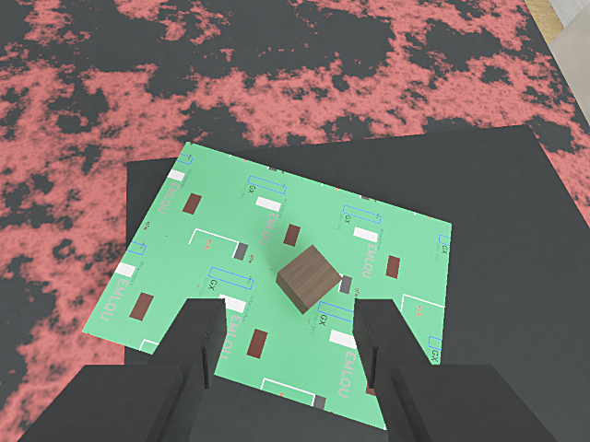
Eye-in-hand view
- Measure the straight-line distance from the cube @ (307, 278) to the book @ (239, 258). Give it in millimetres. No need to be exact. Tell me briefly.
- Around 48 mm.
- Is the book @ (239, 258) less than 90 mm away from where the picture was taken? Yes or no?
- no
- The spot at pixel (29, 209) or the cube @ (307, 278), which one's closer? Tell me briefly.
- the cube @ (307, 278)
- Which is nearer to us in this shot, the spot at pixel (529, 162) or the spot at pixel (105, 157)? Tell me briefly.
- The spot at pixel (105, 157), it seems.
